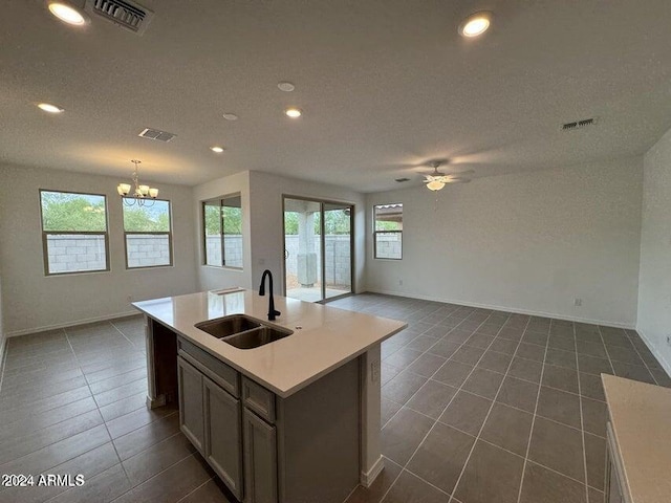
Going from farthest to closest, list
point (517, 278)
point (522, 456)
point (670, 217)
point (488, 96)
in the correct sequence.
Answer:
point (517, 278) > point (670, 217) > point (488, 96) > point (522, 456)

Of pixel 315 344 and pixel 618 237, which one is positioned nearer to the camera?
pixel 315 344

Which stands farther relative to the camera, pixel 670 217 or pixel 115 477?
pixel 670 217

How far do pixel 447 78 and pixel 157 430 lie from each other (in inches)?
135

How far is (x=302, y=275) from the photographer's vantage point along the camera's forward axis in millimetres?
5941

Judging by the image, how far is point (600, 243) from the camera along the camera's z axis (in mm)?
4262

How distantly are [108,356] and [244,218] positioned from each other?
8.63 ft

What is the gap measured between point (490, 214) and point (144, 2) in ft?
18.2

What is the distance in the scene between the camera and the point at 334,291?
6574mm

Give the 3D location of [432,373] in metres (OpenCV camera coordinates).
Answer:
(1.03, 1.29, 2.90)

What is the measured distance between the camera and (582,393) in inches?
98.1

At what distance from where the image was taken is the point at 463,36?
157cm

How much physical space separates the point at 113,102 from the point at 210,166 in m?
2.05

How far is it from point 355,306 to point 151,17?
16.7 ft

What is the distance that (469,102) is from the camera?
2.34 meters

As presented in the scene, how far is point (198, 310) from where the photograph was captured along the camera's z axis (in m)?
2.24

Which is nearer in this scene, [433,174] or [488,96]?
[488,96]

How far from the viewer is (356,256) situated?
22.7ft

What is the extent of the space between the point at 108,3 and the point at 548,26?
2.27 m

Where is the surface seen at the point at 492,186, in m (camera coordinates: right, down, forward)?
(2.96, -1.24, 5.18)

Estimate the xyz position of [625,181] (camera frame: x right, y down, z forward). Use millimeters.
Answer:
(4273, -1028, 4039)

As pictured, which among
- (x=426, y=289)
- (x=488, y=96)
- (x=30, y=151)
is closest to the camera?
(x=488, y=96)

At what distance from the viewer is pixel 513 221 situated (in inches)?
196
